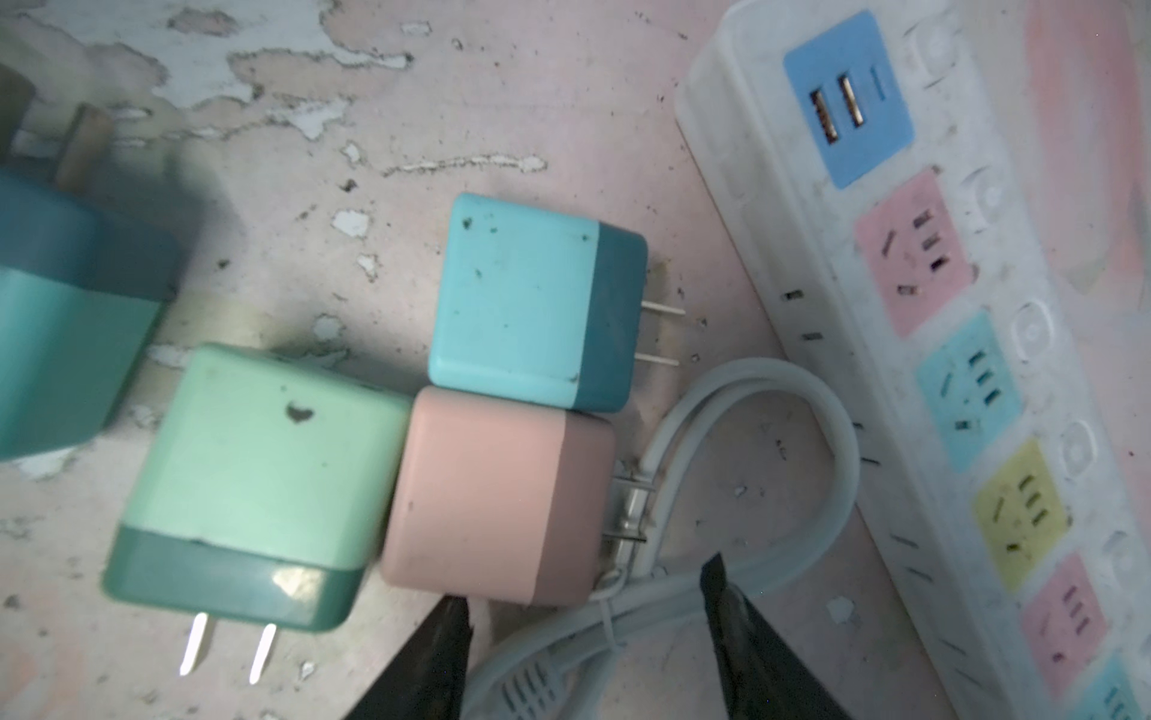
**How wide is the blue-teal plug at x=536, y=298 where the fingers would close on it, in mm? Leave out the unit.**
45

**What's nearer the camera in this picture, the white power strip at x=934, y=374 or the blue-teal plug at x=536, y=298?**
blue-teal plug

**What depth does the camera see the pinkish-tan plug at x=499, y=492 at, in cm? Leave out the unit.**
8.8

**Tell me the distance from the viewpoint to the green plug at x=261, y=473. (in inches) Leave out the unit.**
3.0

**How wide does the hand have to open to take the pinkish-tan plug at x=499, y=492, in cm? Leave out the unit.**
4.6

